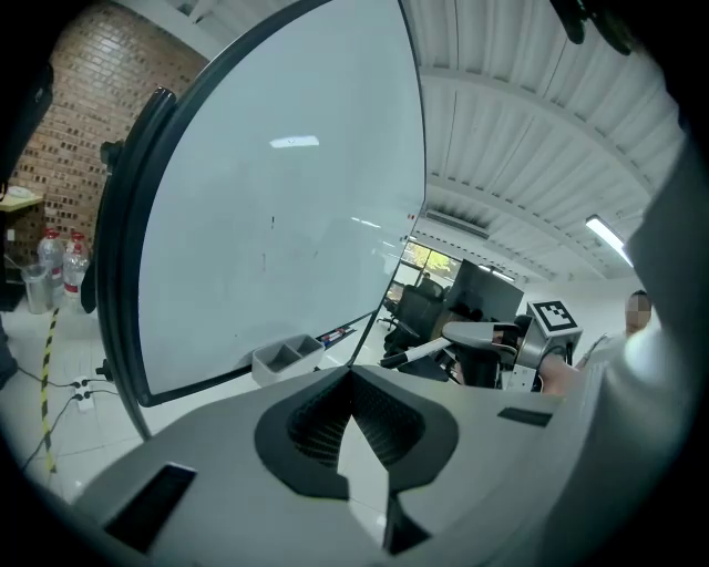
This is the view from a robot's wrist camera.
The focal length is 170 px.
the spot at pixel [260, 280] camera distance: 22.8 cm
more remote of the spot at pixel [234, 258] and the spot at pixel [456, 225]: the spot at pixel [456, 225]
greater camera distance (the spot at pixel [338, 205], the spot at pixel [419, 301]): the spot at pixel [419, 301]
